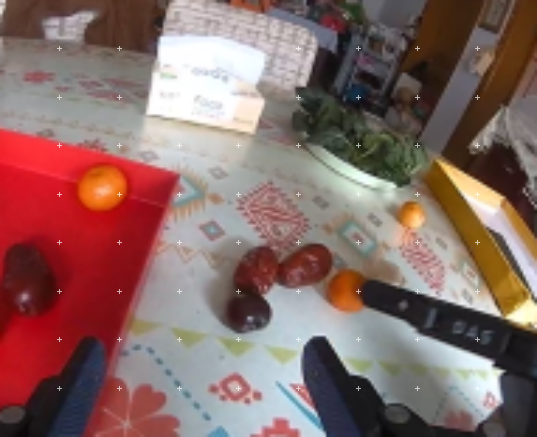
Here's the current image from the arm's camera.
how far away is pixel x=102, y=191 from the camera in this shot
Approximately 9.2 inches.
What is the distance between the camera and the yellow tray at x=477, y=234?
Around 17.4 inches.
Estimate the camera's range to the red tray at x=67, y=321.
The camera is 6.8 inches from the red tray at x=67, y=321.
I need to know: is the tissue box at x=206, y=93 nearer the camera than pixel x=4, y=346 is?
No
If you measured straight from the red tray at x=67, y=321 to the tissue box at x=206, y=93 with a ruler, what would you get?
I get 12.1 inches.
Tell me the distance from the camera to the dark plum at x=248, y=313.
Around 8.2 inches.
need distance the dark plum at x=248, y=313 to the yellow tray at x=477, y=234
It's about 15.4 inches.
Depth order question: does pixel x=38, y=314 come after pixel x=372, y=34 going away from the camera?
No
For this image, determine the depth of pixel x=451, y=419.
Looks like 8.8 inches.
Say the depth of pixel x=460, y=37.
Estimated at 109.5 inches.
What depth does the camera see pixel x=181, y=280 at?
9.2 inches from the camera.
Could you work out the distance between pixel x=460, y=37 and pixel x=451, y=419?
Close to 144.1 inches.
